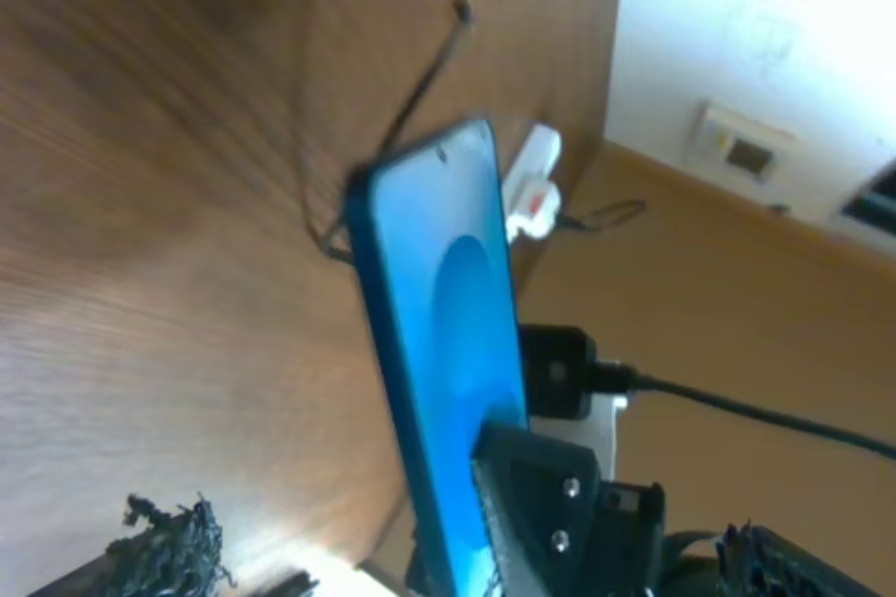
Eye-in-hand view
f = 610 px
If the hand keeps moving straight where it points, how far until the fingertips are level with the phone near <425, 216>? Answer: 7.1cm ahead.
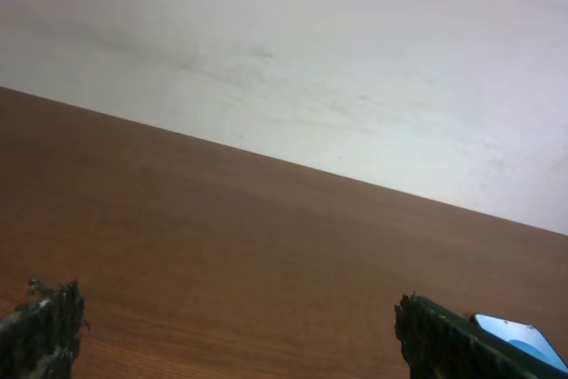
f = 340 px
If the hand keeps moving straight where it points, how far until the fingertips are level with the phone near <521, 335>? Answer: 18.5cm ahead.
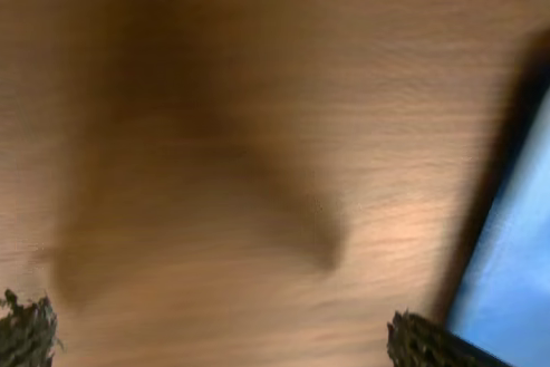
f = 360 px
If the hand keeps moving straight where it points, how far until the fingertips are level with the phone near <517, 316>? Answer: 2.3cm ahead.
